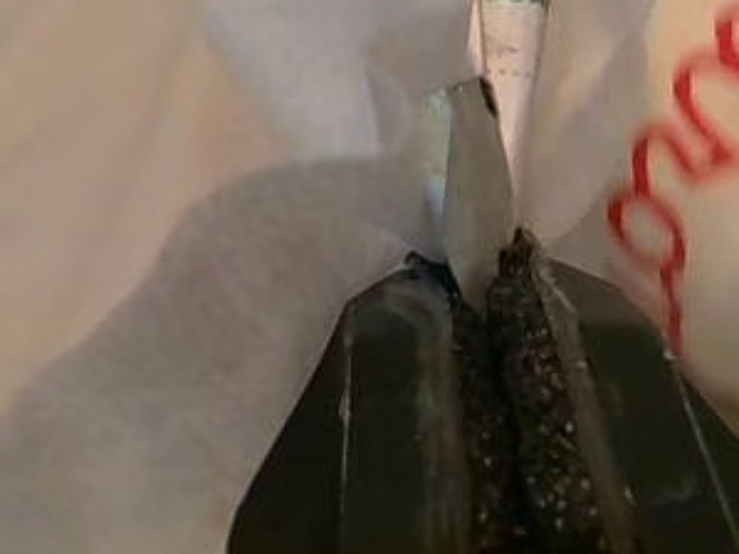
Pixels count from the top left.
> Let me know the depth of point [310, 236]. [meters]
Roughly 0.107 m.
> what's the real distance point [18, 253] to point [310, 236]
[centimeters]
28.9 cm or so.
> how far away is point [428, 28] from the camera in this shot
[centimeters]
Somewhere near 10.2 cm.
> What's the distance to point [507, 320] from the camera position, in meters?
About 0.078 m.
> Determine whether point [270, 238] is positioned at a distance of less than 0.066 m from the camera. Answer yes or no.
no
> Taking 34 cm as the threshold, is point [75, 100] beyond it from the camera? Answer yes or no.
yes
